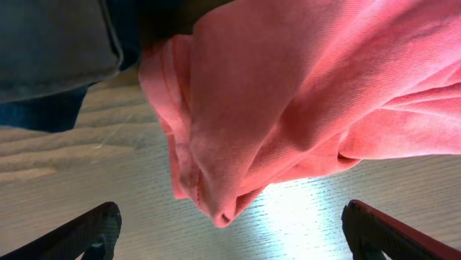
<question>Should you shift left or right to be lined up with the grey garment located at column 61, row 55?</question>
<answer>I'd say left.</answer>
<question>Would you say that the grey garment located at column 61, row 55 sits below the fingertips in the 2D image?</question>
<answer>No.</answer>
